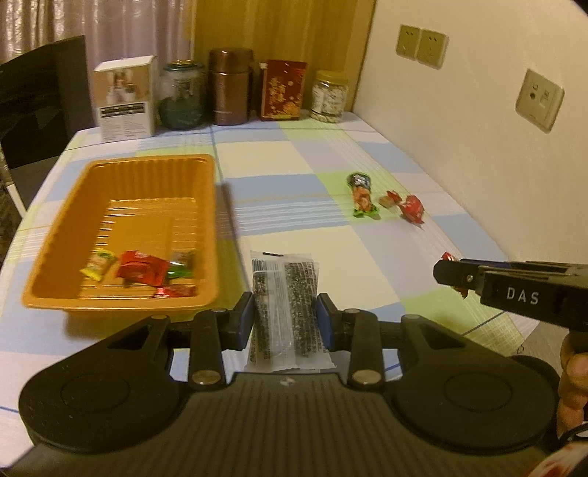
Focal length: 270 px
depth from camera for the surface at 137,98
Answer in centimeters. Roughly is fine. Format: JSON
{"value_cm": 48}
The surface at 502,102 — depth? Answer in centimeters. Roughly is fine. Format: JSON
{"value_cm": 35}
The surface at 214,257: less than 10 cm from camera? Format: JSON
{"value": false}
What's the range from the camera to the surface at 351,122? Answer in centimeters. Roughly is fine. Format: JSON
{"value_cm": 75}
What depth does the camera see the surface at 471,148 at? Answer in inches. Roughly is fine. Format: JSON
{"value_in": 18}
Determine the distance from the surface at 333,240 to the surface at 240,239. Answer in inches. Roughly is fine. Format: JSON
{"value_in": 5}
